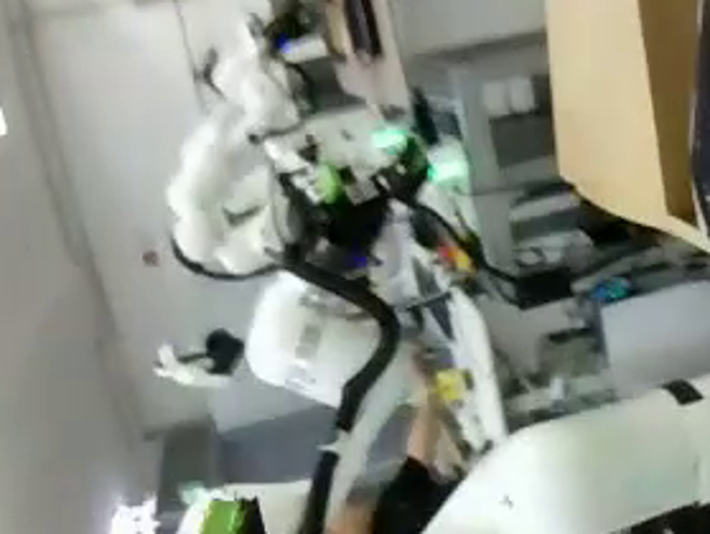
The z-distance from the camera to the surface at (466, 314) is 251 centimeters.
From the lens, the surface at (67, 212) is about 558 centimeters away.
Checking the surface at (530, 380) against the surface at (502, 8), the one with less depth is the surface at (530, 380).
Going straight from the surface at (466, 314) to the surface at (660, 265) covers 58 centimeters.
